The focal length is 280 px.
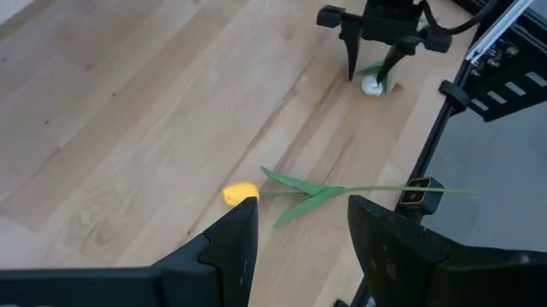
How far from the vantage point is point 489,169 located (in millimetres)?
1390

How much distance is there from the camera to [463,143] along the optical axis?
139.2cm

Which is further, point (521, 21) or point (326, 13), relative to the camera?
point (521, 21)

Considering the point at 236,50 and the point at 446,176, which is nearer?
the point at 236,50

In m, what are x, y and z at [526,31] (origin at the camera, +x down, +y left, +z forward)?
(-0.243, -0.490, 0.535)

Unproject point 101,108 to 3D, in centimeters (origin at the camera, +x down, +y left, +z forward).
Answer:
(-6.3, 23.0, 36.2)

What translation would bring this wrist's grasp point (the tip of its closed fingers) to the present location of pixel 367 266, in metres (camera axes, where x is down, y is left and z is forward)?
(0.017, -0.020, -0.020)

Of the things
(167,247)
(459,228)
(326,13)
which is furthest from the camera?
(459,228)

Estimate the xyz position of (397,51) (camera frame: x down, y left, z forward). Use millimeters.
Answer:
(-145, -167, 379)

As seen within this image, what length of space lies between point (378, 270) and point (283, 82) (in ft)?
1.244

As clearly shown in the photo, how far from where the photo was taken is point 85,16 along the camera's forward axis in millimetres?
388

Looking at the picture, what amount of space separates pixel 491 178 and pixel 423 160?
4.148 ft

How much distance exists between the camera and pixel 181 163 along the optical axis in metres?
0.366

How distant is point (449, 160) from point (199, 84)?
1357mm

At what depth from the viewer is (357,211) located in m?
0.096

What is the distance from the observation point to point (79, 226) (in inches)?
12.70

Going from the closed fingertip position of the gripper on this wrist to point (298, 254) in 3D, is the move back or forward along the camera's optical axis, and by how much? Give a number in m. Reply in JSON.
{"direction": "forward", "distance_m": 0.259}

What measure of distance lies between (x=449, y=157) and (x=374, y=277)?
151.8 cm

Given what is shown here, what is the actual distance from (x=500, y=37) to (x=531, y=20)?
0.160 feet

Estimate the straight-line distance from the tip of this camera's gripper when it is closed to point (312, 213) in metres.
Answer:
0.287

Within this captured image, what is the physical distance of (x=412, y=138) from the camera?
1.501 feet

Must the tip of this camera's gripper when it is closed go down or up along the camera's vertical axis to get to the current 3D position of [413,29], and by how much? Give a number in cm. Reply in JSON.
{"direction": "up", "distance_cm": 17.5}

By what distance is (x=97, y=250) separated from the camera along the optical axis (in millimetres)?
321

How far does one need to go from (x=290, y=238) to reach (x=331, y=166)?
0.396ft

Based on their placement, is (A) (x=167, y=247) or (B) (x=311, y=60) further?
(B) (x=311, y=60)

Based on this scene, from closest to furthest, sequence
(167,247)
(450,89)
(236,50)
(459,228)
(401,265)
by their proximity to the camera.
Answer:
(401,265) < (167,247) < (236,50) < (450,89) < (459,228)

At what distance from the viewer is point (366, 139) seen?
437 mm
